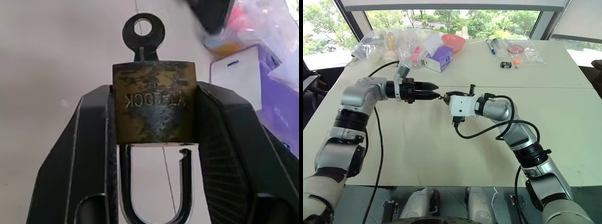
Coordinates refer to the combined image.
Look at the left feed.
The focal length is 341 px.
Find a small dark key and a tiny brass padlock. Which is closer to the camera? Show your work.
Small dark key: pixel (142, 38), depth ≈ 11.3 cm
Tiny brass padlock: pixel (152, 103), depth ≈ 9.2 cm
Depths: 9.2 < 11.3
Closer: tiny brass padlock
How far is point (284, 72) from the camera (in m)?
0.380
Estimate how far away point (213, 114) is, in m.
0.079
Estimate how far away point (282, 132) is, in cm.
36.5
